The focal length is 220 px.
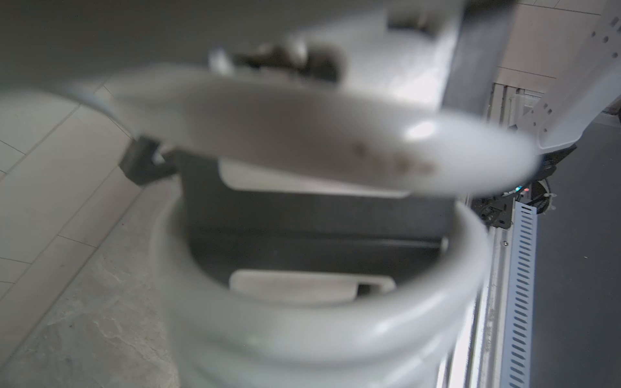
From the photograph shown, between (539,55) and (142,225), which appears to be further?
(539,55)

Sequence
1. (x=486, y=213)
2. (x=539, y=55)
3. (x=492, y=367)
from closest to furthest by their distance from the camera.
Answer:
1. (x=492, y=367)
2. (x=486, y=213)
3. (x=539, y=55)

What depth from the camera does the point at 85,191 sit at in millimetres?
471

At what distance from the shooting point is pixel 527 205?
0.47 meters

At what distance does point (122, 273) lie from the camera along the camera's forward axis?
0.46m

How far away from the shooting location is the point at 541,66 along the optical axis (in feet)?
1.91

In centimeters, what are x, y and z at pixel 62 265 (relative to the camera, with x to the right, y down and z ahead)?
(-52.1, 12.7, 46.9)

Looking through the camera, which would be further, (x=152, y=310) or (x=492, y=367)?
(x=152, y=310)

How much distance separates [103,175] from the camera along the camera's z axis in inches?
19.20

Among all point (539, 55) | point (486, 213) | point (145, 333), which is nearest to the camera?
point (145, 333)

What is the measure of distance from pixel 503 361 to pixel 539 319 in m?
0.10

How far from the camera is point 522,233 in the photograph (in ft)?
1.46

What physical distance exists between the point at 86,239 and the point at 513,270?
0.90 meters

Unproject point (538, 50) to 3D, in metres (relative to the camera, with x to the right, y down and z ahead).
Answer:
(0.609, -0.366, 0.560)

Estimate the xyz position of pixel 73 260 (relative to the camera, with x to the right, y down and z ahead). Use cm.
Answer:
(-49.9, 11.9, 47.1)

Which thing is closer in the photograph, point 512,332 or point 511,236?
point 512,332

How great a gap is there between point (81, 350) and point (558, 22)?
3.982 ft

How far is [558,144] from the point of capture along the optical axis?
1.044 feet

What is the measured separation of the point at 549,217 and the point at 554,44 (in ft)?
1.38

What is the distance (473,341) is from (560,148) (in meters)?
0.32

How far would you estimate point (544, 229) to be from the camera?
45.0cm

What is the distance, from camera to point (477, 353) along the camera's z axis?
1.205ft

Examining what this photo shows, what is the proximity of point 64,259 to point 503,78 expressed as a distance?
1.20 meters
